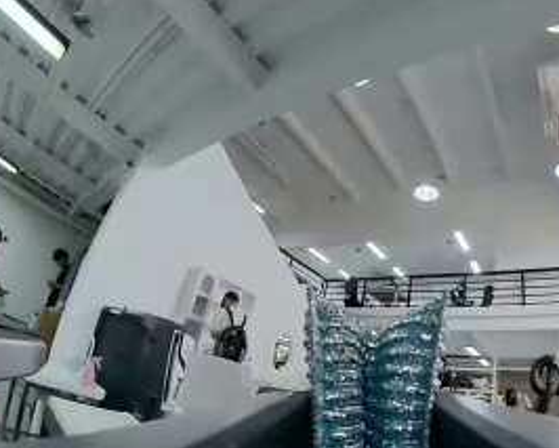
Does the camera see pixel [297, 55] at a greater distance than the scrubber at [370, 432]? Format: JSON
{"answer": true}

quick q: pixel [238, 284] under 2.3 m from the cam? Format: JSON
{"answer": false}

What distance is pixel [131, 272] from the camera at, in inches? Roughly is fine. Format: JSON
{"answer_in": 121}

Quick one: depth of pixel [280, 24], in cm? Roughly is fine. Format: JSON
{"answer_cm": 165}

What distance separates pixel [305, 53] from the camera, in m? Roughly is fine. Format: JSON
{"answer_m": 1.71}

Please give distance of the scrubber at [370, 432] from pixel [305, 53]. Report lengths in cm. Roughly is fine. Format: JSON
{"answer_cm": 192}

